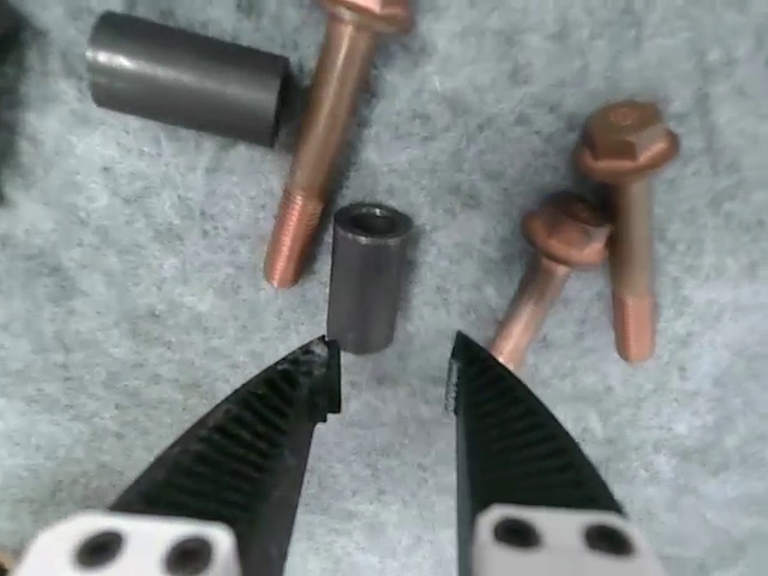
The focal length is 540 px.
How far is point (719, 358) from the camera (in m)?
0.166
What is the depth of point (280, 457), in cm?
9.6
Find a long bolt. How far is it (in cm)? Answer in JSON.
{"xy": [327, 133], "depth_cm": 11.0}
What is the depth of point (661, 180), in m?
0.132
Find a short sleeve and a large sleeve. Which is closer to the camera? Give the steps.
Short sleeve: at (370, 280), depth ≈ 13.0 cm
Large sleeve: at (186, 78), depth ≈ 10.1 cm
Comparison: 10.1 < 13.0
Closer: large sleeve
